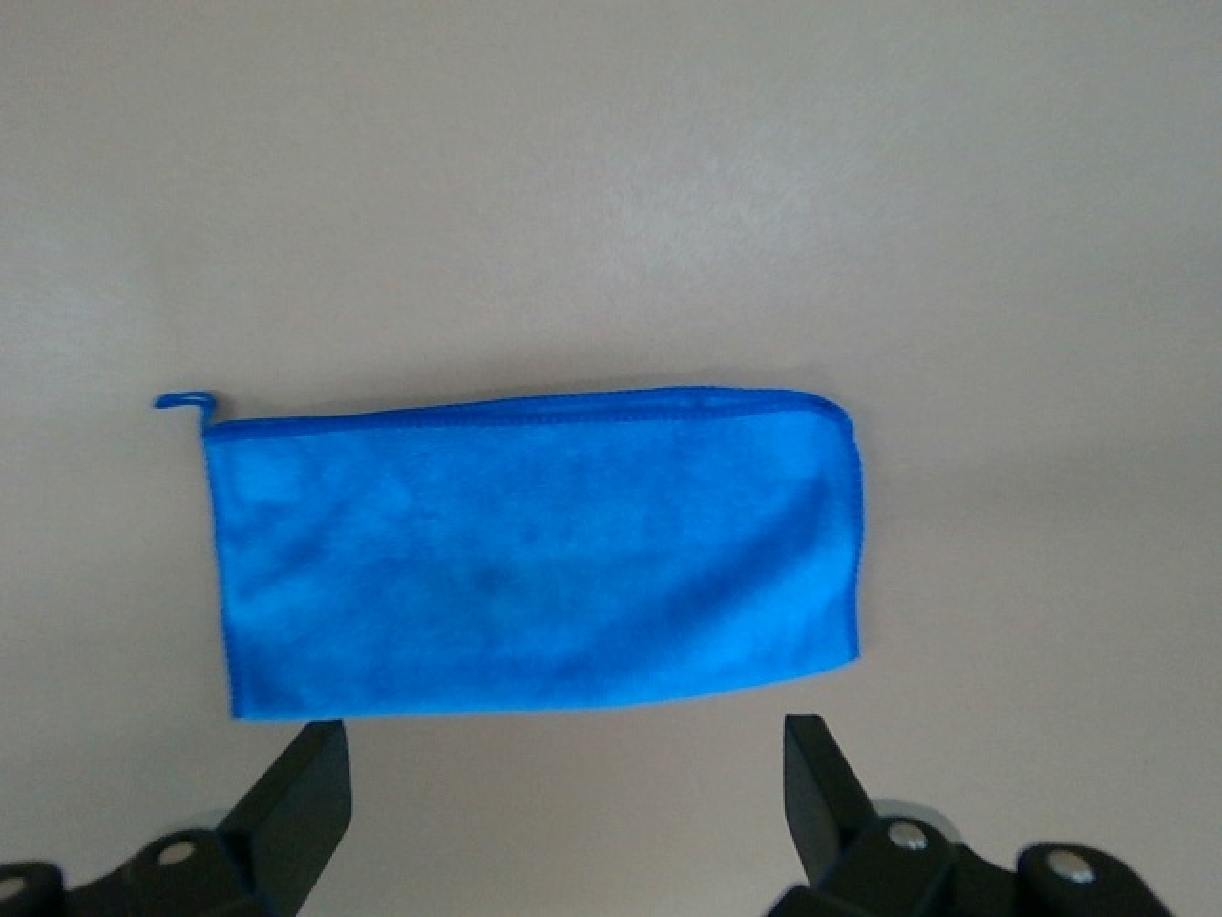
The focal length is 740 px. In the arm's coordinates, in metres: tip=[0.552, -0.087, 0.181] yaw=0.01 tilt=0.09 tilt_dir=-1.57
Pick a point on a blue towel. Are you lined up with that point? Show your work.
Blue towel: pixel (608, 549)
Going straight down, the gripper lands at: (588, 512)
Error right in the image ~ 0.009 m
Error up in the image ~ -0.018 m
Image right, in the arm's axes = (cos(yaw), sin(yaw)) = (cos(0.01), sin(0.01)) = (1.000, 0.010)
Image up, in the arm's axes = (-sin(yaw), cos(yaw)) = (-0.010, 1.000)
Move = error right * image right + error up * image up = 0.009 * (1.000, 0.010) + (-0.018) * (-0.010, 1.000) = (0.009, -0.018) m
New position = tip + move = (0.552, -0.087) + (0.009, -0.018) = (0.561, -0.105) m
Length of the move = sqrt(0.009**2 + (-0.018)**2) = 0.02012 m
Lined up (within 0.02 m)? 0.02012 >= 0.02, so no
